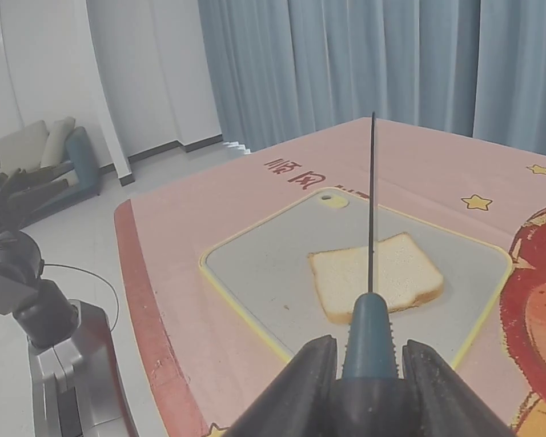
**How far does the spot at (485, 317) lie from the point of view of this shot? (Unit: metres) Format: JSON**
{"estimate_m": 0.172}

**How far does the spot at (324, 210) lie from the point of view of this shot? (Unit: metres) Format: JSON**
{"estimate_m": 0.347}

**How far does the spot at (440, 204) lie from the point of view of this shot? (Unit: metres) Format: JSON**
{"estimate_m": 0.305}

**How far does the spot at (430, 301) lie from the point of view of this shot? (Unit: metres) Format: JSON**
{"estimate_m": 0.199}

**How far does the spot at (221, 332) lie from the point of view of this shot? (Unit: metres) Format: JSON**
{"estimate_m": 0.234}

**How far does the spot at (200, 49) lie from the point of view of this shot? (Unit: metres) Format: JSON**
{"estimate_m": 3.017}

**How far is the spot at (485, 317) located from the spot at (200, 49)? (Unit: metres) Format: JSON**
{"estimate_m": 3.544}

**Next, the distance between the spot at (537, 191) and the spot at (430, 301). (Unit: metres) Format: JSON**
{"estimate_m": 0.242}

